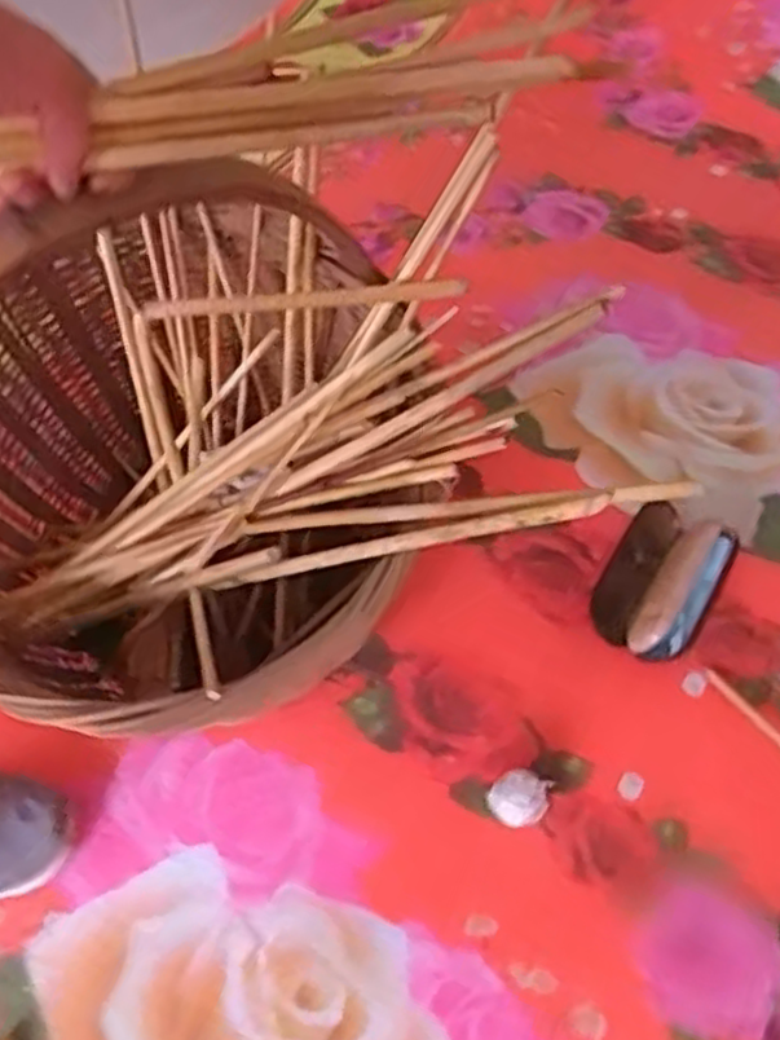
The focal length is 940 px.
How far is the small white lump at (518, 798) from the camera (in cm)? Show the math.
Endpoints: (485, 798), (549, 798)
Real size ~ 5.0 cm
Size in pixels = 549 - 485 = 64 px
Distance = focal length * real size / size in pixels = 940 * 5.0 / 64 = 73.4 cm
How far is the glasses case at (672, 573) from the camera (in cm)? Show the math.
Endpoints: (709, 521), (639, 659)
Real size ~ 14.0 cm
Size in pixels = sqrt((709 - 639)**2 + (659 - 521)**2) = 155 px
Distance = focal length * real size / size in pixels = 940 * 14.0 / 155 = 84.9 cm
